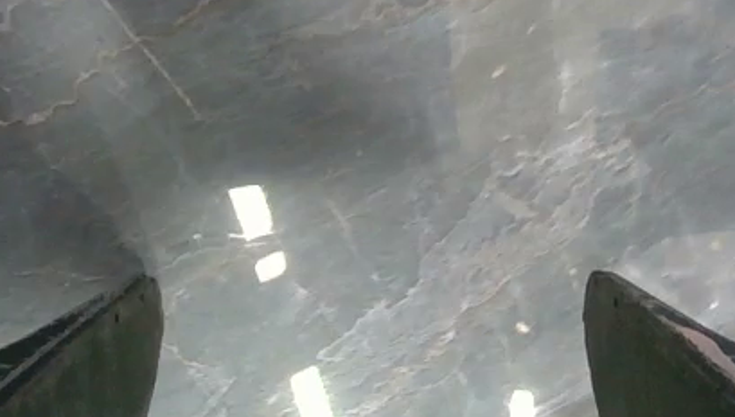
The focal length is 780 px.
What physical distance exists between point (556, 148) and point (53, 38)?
116 millimetres

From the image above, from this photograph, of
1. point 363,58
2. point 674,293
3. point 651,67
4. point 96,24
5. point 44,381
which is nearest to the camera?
point 44,381

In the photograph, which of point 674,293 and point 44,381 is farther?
point 674,293

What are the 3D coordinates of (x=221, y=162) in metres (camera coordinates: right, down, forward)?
(-0.028, -0.009, 0.151)

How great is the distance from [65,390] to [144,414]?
1.46 inches

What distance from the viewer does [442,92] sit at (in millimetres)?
167

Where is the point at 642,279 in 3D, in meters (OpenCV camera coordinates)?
(0.080, 0.021, 0.226)

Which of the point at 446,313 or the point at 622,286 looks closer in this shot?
the point at 622,286

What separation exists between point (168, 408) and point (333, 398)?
0.133 feet

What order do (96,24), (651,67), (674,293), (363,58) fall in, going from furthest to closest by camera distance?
(674,293) → (651,67) → (363,58) → (96,24)

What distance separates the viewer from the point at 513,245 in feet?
0.645

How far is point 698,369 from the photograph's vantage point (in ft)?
0.315

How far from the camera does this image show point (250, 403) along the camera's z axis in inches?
7.02

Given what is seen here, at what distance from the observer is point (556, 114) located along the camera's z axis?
185mm

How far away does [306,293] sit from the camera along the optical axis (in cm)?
17.3

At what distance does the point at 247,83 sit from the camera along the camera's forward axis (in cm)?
14.7

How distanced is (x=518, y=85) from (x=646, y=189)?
0.059 metres

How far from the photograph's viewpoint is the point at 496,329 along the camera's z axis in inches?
8.12

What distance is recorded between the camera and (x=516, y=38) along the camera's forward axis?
0.170m

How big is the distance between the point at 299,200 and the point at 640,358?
0.250ft

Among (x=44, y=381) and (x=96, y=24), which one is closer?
(x=44, y=381)

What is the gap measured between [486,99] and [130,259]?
8.3 cm

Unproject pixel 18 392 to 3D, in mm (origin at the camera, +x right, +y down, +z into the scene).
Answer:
(-41, 21, 91)
